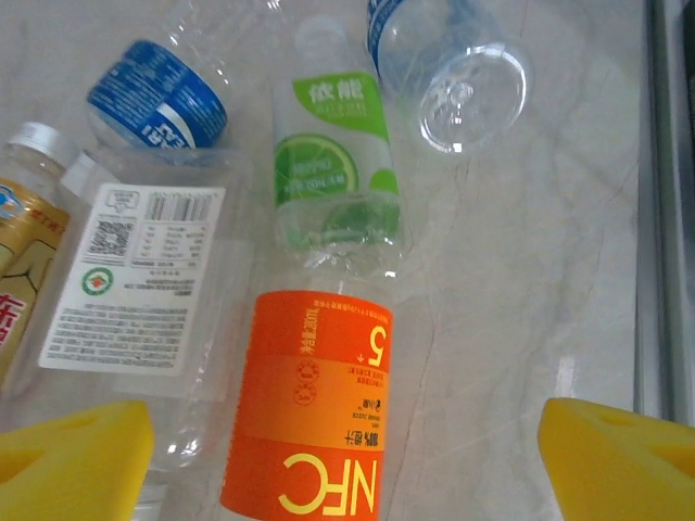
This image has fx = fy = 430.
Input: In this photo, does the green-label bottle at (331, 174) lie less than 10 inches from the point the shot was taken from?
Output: Yes.
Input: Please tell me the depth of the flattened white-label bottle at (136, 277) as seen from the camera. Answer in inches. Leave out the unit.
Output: 7.0
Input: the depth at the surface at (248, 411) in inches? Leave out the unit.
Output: 5.8
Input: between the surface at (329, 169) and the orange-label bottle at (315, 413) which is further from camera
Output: surface at (329, 169)
